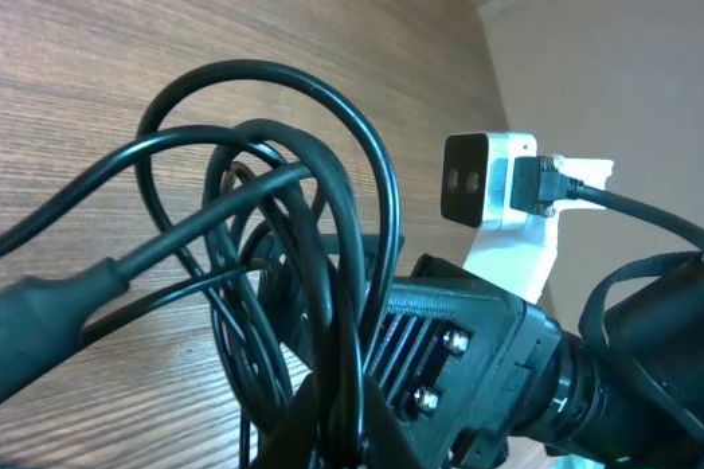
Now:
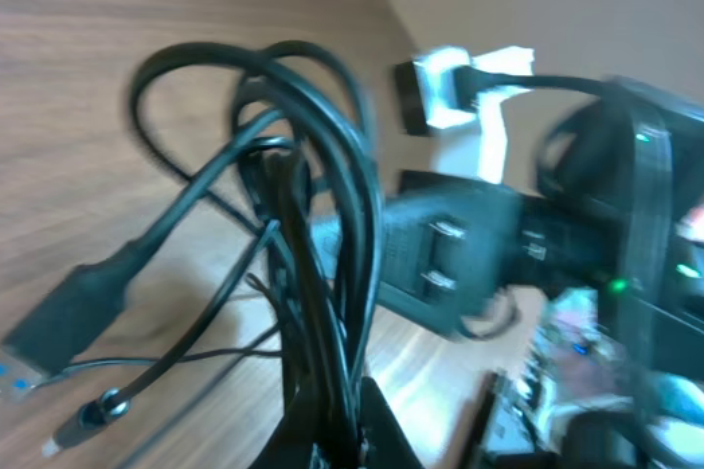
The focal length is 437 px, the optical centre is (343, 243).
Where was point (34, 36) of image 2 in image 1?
[180, 19]
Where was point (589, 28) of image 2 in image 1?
[695, 193]
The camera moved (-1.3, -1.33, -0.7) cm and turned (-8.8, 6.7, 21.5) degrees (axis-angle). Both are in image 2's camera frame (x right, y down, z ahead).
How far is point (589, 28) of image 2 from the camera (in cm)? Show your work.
In image 1: (695, 193)
Lens distortion: small
With the camera's turn undone = (695, 193) rotated by (8.8, -6.7, -21.5) degrees = (581, 17)
Disparity in y = 17 - 28 = -11 px
Pixels from centre = 17 - 243 = -226 px
Depth = (focal length × move down - pixels from centre × move ahead) / disparity = (437 × (-1.33) - (-226) × (-0.7)) / (-11) = (-581.21 - 158.2) / (-11) = -739.41 / (-11) = 67.2 cm
